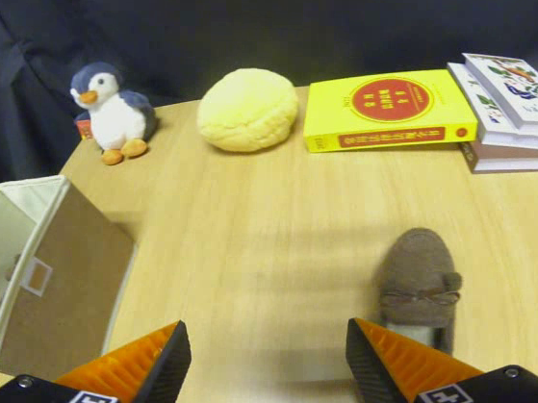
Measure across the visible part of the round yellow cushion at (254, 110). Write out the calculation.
True size: about 16.2 cm
Endpoints: (196, 110), (298, 110)
Size in the image = 298 - 196 = 102 px
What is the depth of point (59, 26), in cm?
63.6
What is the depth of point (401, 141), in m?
0.438
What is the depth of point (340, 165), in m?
0.467
